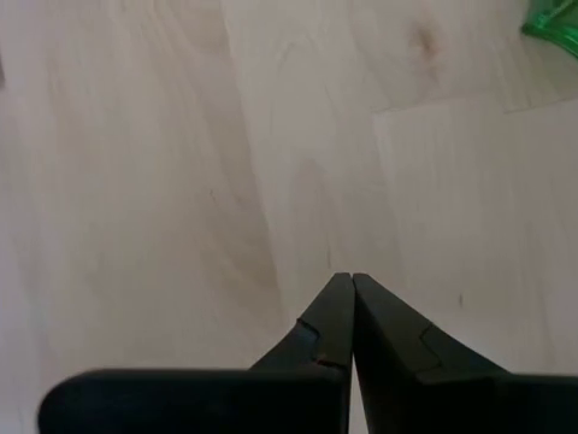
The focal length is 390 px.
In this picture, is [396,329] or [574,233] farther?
[574,233]

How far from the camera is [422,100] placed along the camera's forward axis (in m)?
0.145

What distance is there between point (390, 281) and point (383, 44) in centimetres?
9.1

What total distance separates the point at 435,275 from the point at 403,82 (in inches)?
2.95

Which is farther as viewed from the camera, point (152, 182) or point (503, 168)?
point (152, 182)

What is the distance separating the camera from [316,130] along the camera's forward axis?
151 mm

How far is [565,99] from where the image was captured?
0.447ft

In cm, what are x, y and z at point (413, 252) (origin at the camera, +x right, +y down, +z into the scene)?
(4.8, 1.4, 14.7)

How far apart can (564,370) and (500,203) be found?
6.9 cm

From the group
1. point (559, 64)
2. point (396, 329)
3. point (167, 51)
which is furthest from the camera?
point (167, 51)

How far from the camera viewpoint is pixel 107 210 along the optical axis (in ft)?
0.543

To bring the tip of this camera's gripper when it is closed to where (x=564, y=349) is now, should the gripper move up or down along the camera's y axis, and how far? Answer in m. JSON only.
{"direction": "down", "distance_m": 0.031}

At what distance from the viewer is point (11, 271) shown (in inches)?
6.83

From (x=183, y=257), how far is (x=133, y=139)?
0.172 feet

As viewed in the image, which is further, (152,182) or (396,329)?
(152,182)

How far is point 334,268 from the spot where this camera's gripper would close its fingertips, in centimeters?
4.4

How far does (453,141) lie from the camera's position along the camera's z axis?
14.3cm

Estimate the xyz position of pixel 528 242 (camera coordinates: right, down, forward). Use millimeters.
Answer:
(90, 10, 140)

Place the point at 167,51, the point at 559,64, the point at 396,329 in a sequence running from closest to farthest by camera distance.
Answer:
1. the point at 396,329
2. the point at 559,64
3. the point at 167,51

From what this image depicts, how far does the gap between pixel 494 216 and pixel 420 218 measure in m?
0.028

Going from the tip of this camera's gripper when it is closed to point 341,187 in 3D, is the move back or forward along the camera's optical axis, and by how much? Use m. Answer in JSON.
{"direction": "forward", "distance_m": 0.042}

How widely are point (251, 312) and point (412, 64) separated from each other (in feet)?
0.379

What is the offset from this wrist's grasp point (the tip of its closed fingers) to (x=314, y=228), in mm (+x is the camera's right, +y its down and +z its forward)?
(-8, -15, 44)

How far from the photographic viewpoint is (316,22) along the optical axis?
15.0cm

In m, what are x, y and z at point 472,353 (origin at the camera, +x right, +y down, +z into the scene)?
(0.030, 0.022, 0.061)

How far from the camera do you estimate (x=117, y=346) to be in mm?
167

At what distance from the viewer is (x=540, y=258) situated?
14.0 cm
